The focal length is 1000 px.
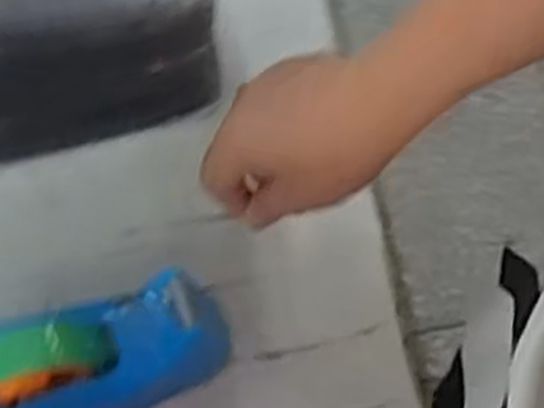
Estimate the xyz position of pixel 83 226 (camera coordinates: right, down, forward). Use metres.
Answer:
(-0.127, 0.015, 0.676)

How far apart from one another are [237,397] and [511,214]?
85.7 centimetres

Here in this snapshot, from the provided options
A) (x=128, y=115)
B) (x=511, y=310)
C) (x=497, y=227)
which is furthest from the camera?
(x=497, y=227)

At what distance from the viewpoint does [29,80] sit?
55.8cm

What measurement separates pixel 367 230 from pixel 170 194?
13.8 centimetres

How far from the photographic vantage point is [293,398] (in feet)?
2.12

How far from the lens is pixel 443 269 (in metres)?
1.39

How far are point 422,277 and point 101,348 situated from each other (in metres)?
0.86

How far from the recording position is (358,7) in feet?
4.94

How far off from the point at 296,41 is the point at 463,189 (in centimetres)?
73.6

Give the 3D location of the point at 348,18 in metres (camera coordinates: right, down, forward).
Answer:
(0.116, -0.281, 1.504)

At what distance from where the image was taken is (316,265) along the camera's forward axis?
26.54 inches

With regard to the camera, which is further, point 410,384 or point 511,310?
point 410,384

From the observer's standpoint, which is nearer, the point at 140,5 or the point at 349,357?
the point at 140,5

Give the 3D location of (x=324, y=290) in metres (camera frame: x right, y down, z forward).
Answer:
(0.035, 0.058, 0.670)

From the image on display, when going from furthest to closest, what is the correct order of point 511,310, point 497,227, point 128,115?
1. point 497,227
2. point 128,115
3. point 511,310

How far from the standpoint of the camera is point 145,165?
2.261 ft

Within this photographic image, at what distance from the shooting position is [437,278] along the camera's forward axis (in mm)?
1385

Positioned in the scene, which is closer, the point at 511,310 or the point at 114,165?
the point at 511,310

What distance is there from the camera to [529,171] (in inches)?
56.17

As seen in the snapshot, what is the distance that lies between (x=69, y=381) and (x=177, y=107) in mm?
189

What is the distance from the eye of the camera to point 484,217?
1.41 metres

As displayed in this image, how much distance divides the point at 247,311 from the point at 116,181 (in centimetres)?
12.8
